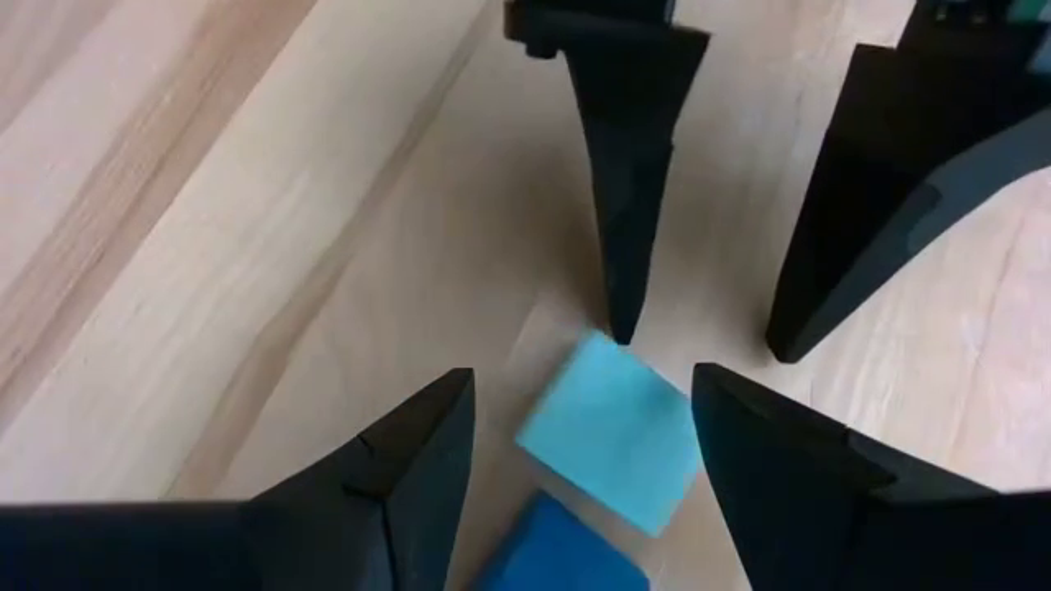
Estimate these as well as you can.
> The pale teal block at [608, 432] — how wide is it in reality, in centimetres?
roughly 3.8 cm
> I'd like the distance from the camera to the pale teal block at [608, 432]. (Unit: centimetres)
Its depth is about 11.7 cm.
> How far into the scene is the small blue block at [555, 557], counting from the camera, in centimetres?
Somewhere near 10.7 cm.
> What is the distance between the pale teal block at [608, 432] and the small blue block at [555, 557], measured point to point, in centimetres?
About 2.8 cm.
